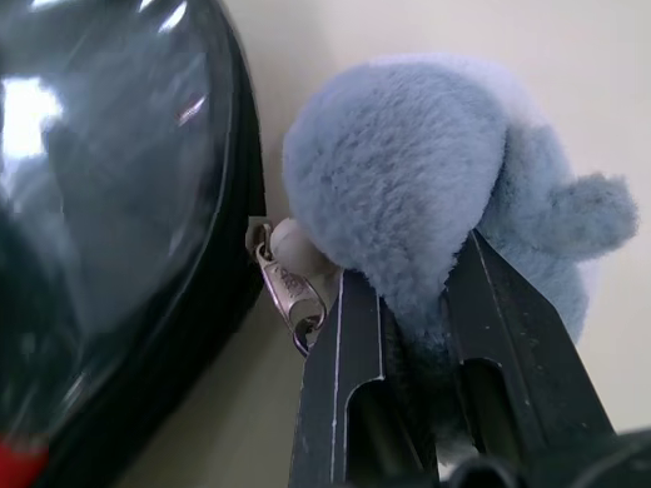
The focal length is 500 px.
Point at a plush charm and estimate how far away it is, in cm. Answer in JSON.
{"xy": [418, 170], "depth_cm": 7.4}
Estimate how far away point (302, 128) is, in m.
0.084
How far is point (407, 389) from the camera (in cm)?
6.8
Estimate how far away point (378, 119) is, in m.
0.077
